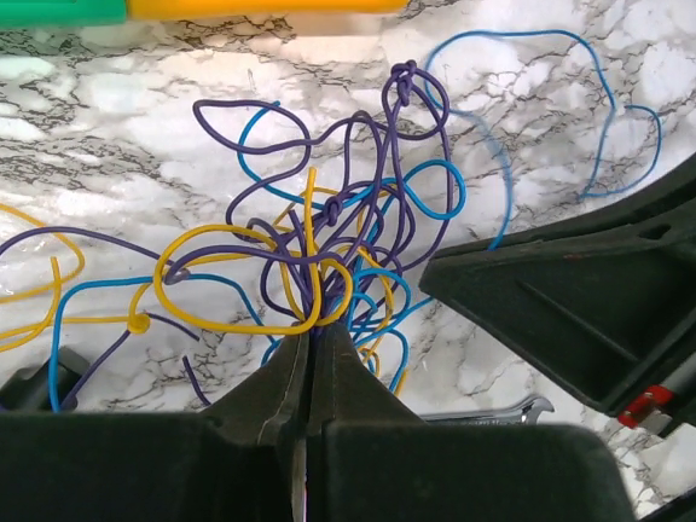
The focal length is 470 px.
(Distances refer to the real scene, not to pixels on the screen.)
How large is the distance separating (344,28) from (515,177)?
132 millimetres

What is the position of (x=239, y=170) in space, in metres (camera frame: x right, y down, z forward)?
(-0.050, -0.041, 0.217)

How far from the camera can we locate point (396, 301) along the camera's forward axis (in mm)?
255

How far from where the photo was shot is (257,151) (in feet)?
0.723

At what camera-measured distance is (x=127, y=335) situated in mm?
198

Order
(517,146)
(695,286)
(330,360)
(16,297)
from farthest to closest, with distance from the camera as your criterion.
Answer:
(517,146)
(16,297)
(695,286)
(330,360)

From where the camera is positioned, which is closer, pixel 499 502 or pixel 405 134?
pixel 499 502

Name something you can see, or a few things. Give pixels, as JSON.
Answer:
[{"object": "cables", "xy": [320, 216]}]

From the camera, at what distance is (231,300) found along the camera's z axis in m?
0.217

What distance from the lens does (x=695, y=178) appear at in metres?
0.166

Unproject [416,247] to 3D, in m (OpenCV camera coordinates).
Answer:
(0.037, -0.007, 0.260)

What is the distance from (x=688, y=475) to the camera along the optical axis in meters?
0.386

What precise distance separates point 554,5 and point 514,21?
0.036 m

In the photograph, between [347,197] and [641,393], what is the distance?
0.397 feet

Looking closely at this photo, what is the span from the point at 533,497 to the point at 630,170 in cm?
36.8

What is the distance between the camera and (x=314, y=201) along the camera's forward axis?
23.4 cm

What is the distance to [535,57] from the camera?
0.962 ft

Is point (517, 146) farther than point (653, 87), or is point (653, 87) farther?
point (653, 87)
